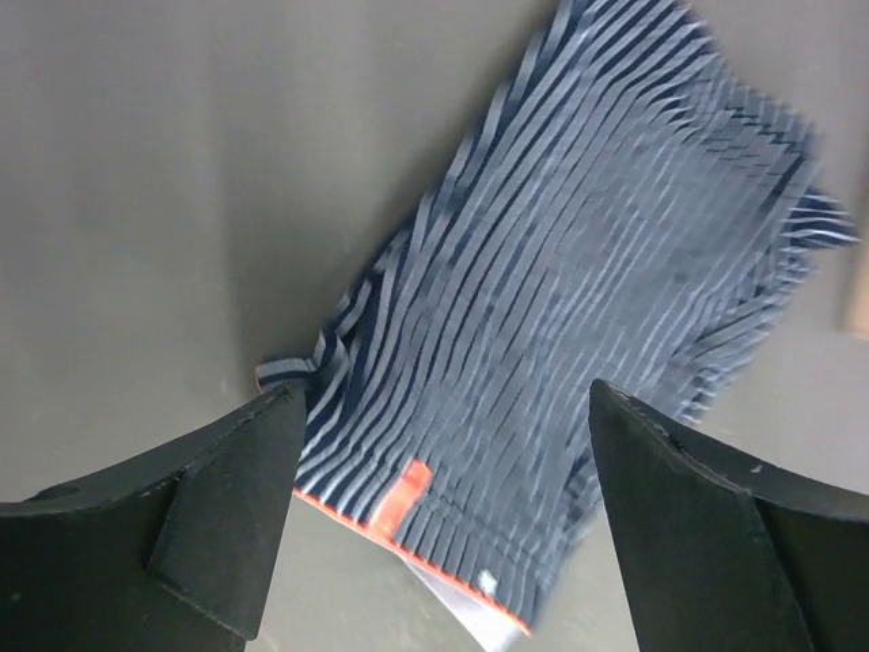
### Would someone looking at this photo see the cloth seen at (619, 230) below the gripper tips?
no

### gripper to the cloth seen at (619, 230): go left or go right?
right

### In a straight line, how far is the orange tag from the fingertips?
65 mm

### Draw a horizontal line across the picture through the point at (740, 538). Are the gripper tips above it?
yes

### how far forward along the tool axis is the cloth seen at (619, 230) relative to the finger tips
93 mm

